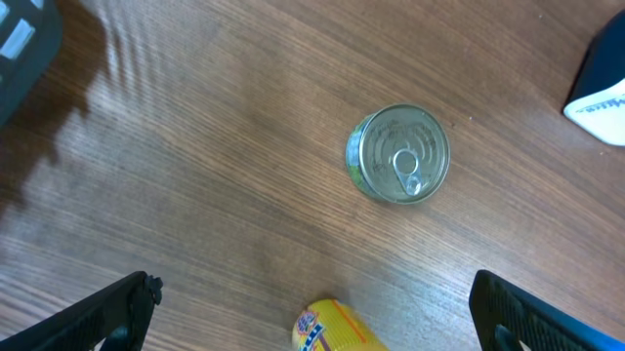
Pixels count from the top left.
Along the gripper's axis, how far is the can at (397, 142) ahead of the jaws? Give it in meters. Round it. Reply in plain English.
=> About 0.15 m along the axis.
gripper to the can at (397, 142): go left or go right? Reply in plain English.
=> Right, as far as I can tell.
